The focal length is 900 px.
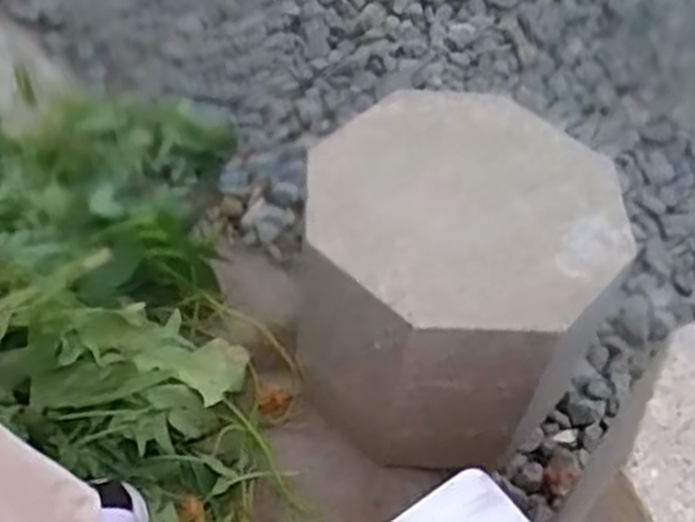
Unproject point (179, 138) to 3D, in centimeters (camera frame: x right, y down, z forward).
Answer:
(-22.2, -16.2, 119.6)

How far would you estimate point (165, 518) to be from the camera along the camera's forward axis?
0.841m

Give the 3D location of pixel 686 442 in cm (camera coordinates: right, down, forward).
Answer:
(19.7, 10.5, 52.3)

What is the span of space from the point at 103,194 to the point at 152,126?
233mm

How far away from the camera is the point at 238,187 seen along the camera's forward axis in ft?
3.844

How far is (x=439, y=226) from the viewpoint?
78.9 cm

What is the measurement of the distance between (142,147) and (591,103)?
0.645 meters

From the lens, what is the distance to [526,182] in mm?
846

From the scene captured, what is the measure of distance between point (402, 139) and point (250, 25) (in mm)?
620

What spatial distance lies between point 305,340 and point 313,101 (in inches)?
20.09

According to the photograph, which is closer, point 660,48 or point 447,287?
point 447,287

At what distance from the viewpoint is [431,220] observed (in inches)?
31.29

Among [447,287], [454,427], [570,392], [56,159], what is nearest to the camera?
[447,287]

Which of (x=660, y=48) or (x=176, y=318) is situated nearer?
(x=176, y=318)

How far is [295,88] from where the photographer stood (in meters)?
1.315

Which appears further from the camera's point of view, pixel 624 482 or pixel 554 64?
pixel 554 64

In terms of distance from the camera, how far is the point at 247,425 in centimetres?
85.9

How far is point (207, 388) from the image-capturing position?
3.016 ft

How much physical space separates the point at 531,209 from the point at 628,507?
1.189ft

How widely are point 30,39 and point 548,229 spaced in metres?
0.943

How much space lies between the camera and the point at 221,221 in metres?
1.136

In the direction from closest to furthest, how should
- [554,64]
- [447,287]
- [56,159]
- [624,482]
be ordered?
[624,482] < [447,287] < [56,159] < [554,64]

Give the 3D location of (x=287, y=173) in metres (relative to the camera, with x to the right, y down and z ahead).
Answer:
(-0.078, -0.115, 1.184)
